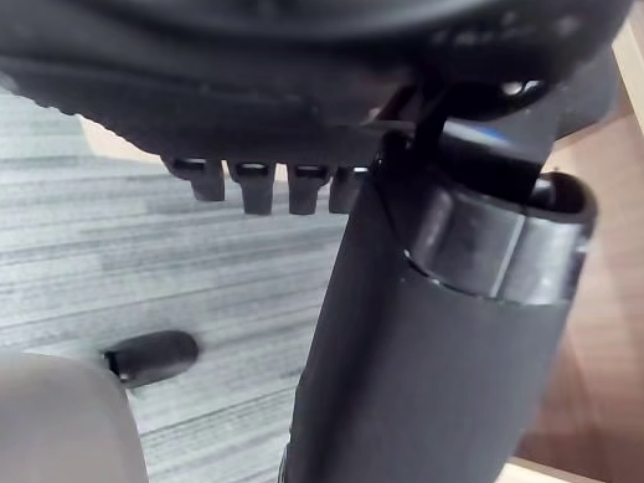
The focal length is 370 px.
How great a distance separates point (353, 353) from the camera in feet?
0.154

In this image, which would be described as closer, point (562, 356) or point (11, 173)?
point (11, 173)

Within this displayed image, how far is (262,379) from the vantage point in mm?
565

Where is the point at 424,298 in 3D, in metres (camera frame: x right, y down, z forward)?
(0.011, 0.006, 0.040)

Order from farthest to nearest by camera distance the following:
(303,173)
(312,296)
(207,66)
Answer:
1. (312,296)
2. (303,173)
3. (207,66)

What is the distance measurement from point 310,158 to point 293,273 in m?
0.547

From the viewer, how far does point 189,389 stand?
0.526 meters

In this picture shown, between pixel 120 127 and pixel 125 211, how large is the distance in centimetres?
55.8

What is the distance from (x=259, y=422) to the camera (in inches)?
21.57

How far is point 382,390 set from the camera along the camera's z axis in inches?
1.74

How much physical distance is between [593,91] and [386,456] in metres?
0.062

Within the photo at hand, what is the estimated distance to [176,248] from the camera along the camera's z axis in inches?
22.53

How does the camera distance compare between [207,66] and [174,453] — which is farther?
[174,453]

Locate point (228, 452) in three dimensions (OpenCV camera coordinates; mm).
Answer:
(-138, 311, 522)

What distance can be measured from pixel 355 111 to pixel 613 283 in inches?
30.34

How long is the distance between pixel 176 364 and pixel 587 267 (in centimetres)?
71.8

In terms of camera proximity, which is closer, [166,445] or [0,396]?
[0,396]

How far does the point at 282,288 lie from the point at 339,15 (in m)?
0.590

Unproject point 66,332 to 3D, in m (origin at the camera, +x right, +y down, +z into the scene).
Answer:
(-0.350, 0.124, 0.492)

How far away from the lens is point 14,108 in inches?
21.45

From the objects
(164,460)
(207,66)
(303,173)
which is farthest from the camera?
(164,460)

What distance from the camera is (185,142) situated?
7.8 cm

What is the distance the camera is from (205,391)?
0.533m
